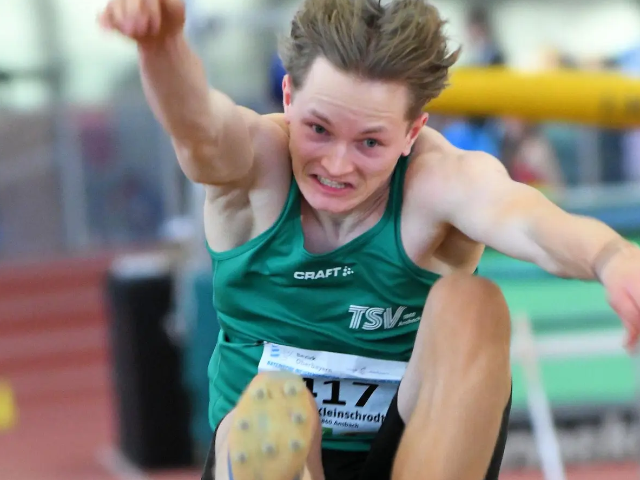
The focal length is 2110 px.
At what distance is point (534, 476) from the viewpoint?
25.1 ft

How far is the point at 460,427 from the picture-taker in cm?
302

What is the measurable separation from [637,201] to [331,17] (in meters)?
5.10

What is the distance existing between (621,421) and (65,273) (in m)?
6.74

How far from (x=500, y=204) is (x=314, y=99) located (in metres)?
0.32

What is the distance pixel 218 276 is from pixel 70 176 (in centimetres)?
1125

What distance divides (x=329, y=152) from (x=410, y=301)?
40cm

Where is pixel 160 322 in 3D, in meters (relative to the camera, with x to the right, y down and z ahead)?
(-0.63, 0.33, 8.41)

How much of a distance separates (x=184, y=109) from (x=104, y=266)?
1125cm

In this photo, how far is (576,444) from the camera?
7881mm

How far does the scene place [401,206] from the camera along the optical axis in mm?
3356

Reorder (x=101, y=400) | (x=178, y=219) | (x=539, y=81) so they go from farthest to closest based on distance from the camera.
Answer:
(x=101, y=400), (x=178, y=219), (x=539, y=81)

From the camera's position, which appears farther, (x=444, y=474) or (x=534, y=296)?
(x=534, y=296)

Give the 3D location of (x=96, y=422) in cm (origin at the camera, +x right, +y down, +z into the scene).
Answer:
(-119, 97, 1125)

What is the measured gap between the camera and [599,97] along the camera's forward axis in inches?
236

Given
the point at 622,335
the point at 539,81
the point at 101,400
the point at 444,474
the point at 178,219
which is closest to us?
the point at 444,474

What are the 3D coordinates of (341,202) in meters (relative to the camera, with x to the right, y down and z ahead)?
(0.03, -0.06, 3.14)

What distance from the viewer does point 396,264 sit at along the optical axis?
3.33 m

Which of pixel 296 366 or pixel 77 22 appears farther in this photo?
pixel 77 22

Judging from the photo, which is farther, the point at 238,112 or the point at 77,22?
the point at 77,22

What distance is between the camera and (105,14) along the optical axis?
2.75m

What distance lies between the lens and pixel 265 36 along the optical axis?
13.5 metres

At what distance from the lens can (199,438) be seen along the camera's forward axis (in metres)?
8.32
